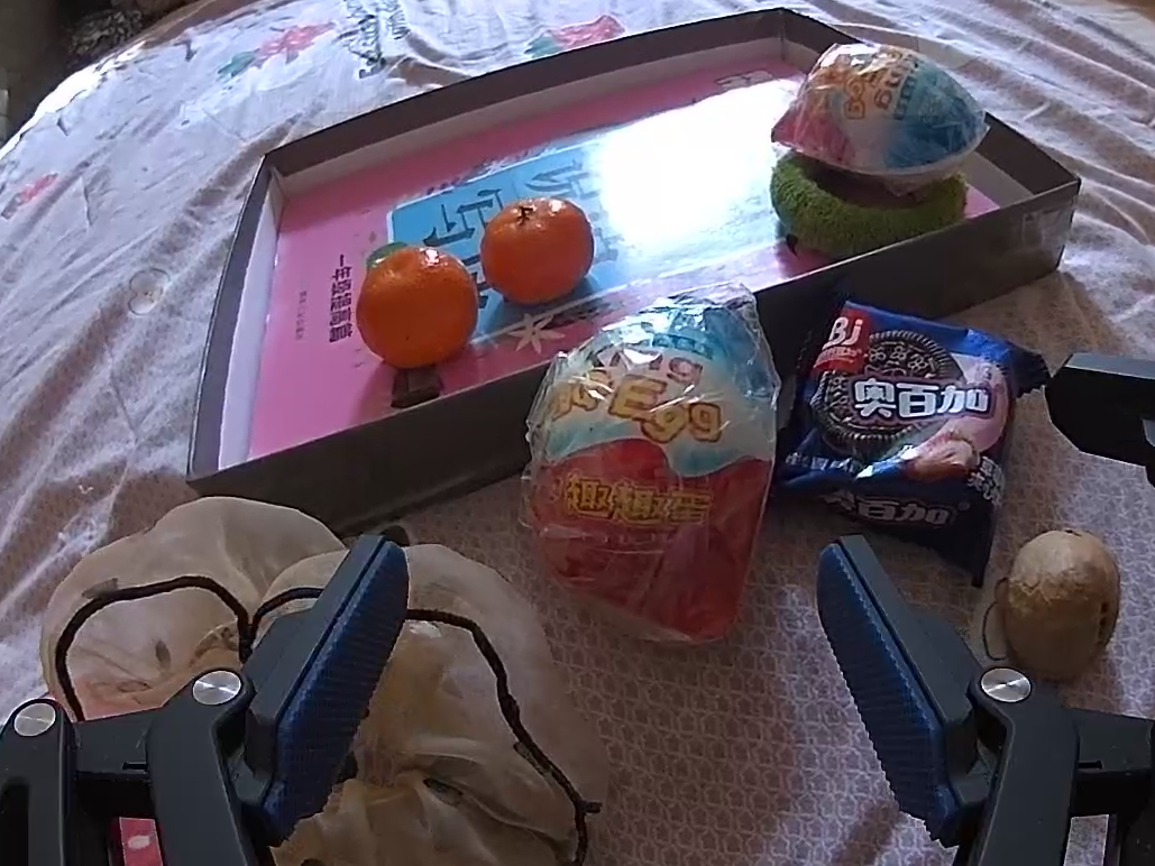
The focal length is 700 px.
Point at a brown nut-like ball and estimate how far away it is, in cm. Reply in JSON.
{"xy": [1063, 605], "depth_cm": 11.9}
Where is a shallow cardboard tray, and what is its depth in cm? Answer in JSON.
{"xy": [1024, 257], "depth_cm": 21.1}
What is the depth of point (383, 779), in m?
0.109
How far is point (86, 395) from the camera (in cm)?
24.1
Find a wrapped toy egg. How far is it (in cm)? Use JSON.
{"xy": [653, 476], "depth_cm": 13.1}
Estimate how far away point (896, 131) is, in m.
0.204
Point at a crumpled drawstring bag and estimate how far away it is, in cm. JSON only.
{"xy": [429, 784], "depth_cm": 10.9}
